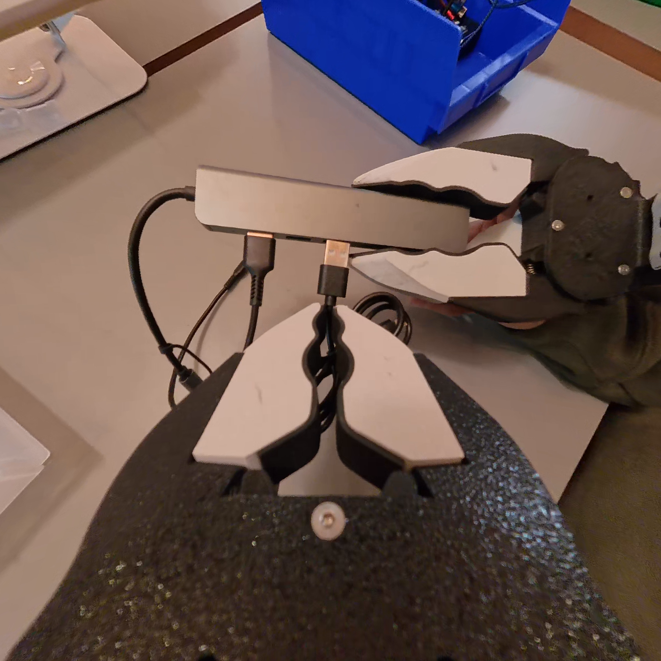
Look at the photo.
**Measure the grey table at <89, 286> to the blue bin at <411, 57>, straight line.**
Roughly 0.353 m.

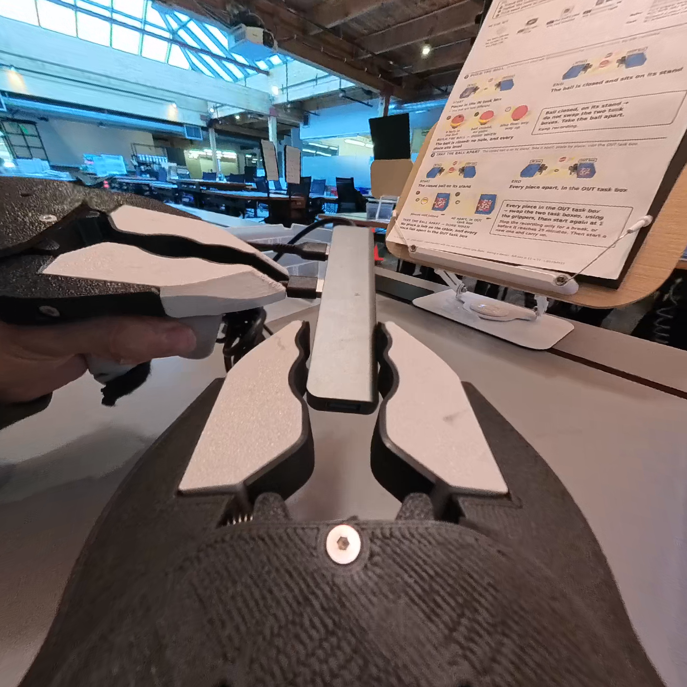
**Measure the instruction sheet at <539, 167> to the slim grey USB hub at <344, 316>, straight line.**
Roughly 0.383 m.

